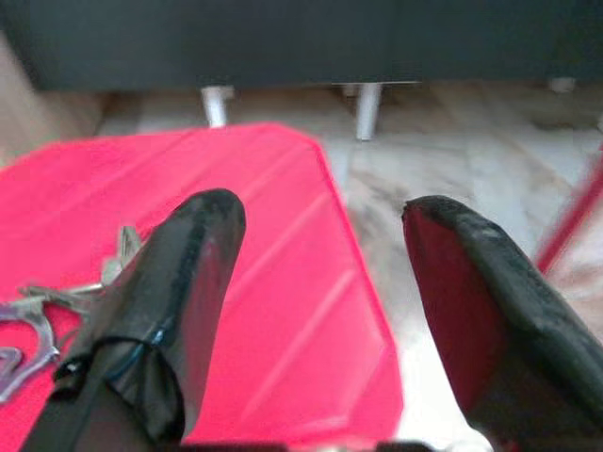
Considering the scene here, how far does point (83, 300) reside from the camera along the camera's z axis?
19.6 centimetres

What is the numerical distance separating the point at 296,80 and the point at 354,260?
2.371ft

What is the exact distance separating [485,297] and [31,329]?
0.707ft

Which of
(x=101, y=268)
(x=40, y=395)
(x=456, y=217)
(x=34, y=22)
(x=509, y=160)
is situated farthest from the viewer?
(x=509, y=160)

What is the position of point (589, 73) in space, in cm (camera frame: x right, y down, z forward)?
(68.4, -35.8, 90.1)

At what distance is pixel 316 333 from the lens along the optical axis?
0.20 m

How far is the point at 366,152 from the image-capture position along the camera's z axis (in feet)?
3.41

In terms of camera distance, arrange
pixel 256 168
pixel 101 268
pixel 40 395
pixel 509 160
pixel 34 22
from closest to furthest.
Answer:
pixel 40 395
pixel 101 268
pixel 256 168
pixel 34 22
pixel 509 160

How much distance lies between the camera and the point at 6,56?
76.6 cm

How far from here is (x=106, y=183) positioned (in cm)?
27.9

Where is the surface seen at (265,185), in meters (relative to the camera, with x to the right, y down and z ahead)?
(-0.027, -0.029, 0.280)

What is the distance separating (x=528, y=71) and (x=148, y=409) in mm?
1064

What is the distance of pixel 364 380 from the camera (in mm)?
181

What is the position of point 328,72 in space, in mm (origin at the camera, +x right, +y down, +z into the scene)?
(60, -343, 854)

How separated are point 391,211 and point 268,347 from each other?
0.73m

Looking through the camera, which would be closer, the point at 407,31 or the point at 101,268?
the point at 101,268

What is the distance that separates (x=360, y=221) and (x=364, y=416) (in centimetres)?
70.4

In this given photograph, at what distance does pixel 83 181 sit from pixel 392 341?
24.4 centimetres

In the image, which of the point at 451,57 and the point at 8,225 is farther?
the point at 451,57

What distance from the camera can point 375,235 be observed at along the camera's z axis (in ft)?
2.74

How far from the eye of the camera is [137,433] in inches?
2.48

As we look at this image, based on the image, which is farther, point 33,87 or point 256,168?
point 33,87

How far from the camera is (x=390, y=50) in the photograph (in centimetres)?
83.0
